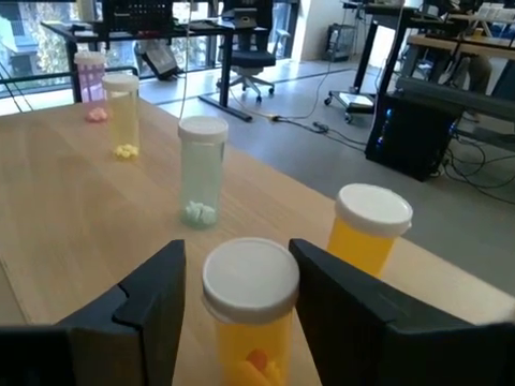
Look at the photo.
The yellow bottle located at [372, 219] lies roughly 0.048 meters from the fingertips.
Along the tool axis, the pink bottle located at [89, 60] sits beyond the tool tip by 0.230 meters.
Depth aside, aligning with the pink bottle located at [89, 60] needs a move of 0.116 meters to the left and 0.058 meters up.
